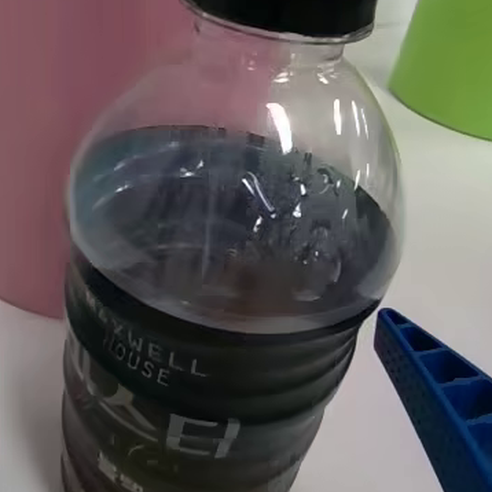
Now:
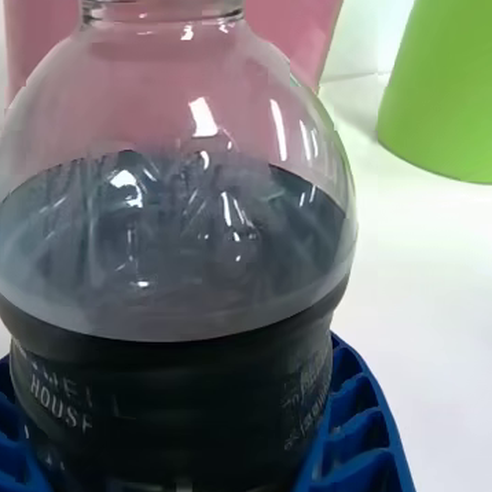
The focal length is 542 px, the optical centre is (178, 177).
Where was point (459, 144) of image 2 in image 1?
[483, 97]
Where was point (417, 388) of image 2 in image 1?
hidden
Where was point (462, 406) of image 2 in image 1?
hidden
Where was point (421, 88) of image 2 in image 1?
[442, 32]
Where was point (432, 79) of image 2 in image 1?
[456, 20]
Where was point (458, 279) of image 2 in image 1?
[469, 246]
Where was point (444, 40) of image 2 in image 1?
out of view
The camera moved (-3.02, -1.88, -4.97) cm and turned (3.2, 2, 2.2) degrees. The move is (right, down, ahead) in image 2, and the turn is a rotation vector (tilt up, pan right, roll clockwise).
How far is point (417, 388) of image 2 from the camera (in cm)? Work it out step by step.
In image 1: hidden, so can't triangulate
Depth by eye ≈ 28.4 cm
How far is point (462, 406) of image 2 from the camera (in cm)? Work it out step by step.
In image 1: hidden, so can't triangulate
Depth by eye ≈ 27.6 cm
